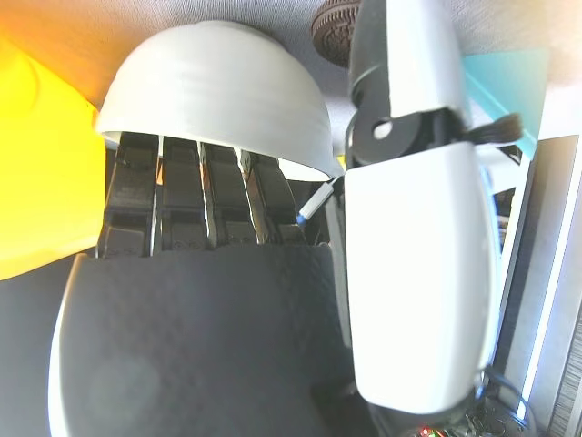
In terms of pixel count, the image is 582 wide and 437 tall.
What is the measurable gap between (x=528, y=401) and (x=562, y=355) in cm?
8.5

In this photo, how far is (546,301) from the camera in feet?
1.28

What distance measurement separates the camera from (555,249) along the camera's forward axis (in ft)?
1.29

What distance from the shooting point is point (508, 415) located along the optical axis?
1.303 feet

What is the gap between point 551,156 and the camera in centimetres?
42.0

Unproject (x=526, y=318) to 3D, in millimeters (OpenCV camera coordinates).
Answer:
(347, 124, 414)

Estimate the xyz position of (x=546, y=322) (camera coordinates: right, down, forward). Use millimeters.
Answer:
(354, 123, 384)

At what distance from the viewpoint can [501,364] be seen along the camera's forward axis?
438mm

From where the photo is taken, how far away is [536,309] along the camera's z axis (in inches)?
15.80

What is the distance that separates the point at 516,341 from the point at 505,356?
0.03 meters

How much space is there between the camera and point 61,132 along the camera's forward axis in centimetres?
19.6

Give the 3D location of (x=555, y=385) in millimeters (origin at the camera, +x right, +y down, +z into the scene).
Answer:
(344, 198, 356)

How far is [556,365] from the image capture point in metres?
0.36

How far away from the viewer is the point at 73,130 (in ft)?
0.69
